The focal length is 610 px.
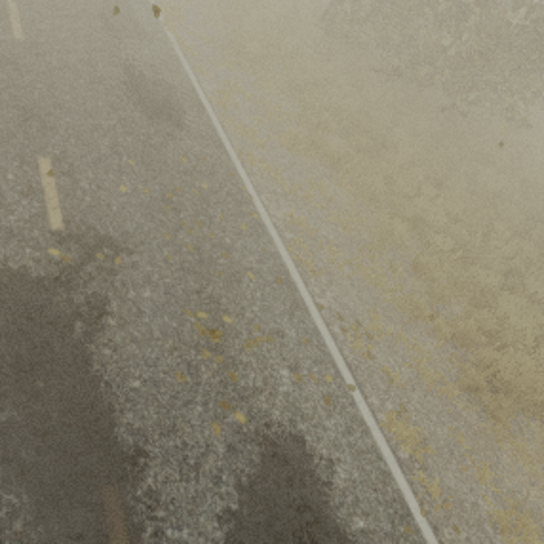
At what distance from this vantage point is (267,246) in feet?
31.4

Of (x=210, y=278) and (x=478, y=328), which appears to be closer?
(x=210, y=278)

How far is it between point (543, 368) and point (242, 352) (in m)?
5.81

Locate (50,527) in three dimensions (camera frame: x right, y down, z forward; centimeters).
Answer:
(-191, 220, 497)

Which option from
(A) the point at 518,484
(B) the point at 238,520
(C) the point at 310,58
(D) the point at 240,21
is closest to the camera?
(B) the point at 238,520

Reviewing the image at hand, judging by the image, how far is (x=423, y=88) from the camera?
18.4 m

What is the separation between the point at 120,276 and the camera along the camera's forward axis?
7.47 meters

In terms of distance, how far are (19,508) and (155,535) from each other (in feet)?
4.03

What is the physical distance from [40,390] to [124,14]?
10.3 meters

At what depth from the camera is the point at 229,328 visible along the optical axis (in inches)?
307

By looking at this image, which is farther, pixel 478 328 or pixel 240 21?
pixel 240 21

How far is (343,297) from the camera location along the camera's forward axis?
32.4 ft

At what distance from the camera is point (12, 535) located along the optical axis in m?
4.78

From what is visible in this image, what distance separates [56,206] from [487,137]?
13692mm

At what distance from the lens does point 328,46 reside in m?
17.9

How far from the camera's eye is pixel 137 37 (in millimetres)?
12804

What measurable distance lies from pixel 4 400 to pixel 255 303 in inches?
148

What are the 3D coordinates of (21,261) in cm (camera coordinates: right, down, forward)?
(-298, -12, 687)

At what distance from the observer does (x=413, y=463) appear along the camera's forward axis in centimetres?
796

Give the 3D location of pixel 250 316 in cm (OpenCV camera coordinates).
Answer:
(-34, 60, 816)

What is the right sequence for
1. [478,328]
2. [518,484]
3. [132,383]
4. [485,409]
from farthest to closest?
[478,328] → [485,409] → [518,484] → [132,383]

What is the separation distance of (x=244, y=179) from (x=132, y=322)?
446cm

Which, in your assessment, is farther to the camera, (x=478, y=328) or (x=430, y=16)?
(x=430, y=16)
